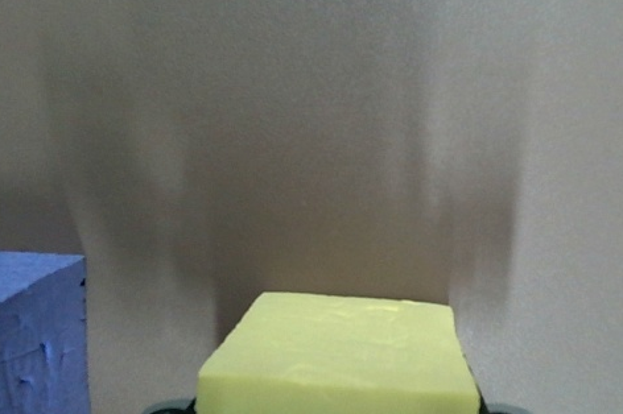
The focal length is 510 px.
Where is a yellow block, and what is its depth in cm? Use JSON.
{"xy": [339, 402], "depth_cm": 10.3}
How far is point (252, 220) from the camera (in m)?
0.158
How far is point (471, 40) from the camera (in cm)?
15.1
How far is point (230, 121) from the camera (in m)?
0.153
